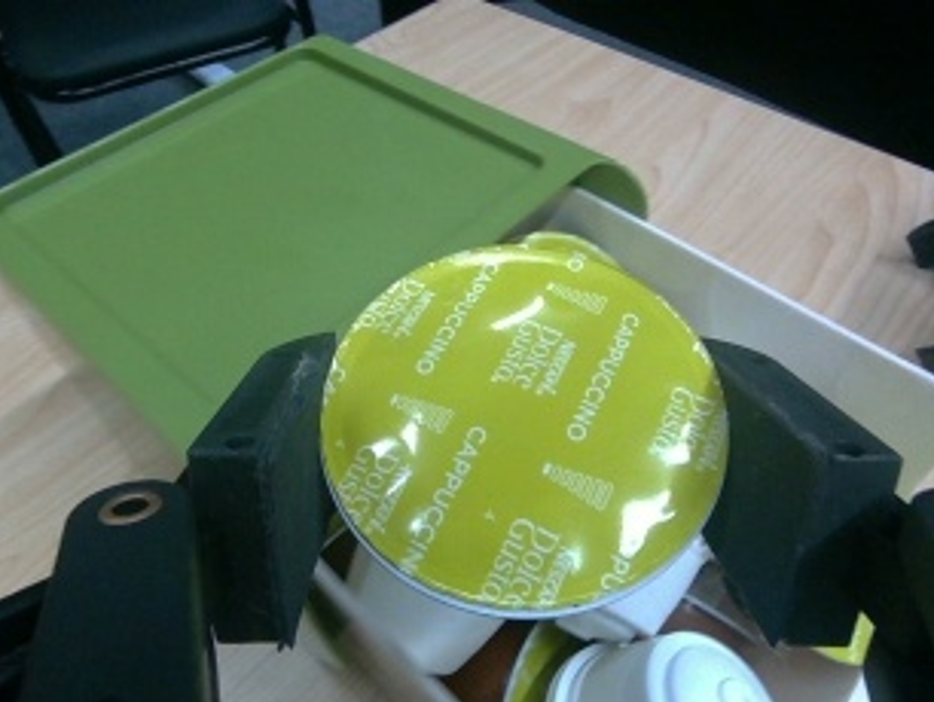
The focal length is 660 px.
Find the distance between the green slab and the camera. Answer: 176 millimeters
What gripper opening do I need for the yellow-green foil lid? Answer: 47 millimeters
